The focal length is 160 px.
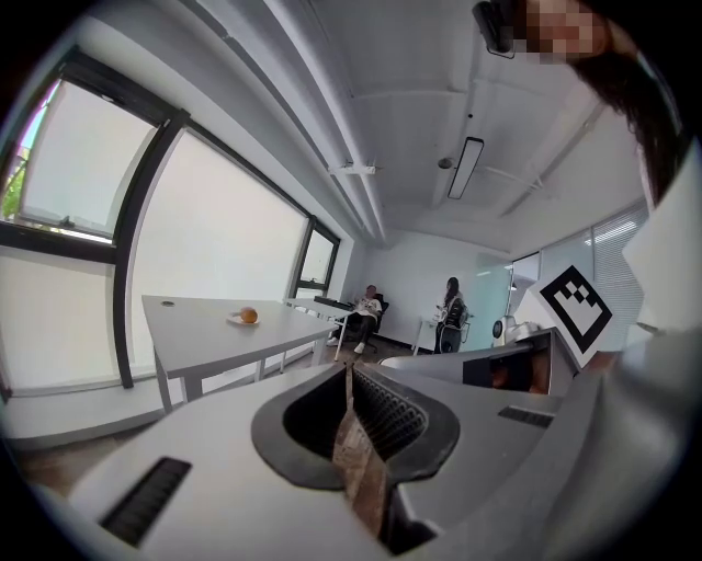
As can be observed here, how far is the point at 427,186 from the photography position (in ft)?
6.123

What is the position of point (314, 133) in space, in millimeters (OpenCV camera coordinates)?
(-209, -832, 730)

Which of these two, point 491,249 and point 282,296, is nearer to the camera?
point 282,296

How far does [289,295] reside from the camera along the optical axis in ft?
5.987

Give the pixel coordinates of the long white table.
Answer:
(199, 330)

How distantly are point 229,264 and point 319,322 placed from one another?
83.3 cm

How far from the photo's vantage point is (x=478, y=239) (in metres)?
2.612

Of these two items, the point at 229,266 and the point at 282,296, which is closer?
the point at 229,266

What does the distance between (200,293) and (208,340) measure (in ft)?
2.510

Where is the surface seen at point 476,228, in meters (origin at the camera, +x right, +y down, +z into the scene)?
(2.385, -1.017, 2.650)

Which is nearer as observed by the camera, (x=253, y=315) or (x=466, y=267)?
(x=253, y=315)

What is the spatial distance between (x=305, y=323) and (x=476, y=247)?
3.306 metres

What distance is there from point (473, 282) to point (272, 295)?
10.441ft

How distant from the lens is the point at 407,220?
10.073ft

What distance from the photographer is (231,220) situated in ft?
3.305

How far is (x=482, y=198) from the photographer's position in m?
2.196

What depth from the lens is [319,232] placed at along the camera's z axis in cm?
207.0

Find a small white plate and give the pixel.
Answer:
[239, 321]

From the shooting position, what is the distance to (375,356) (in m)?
2.414
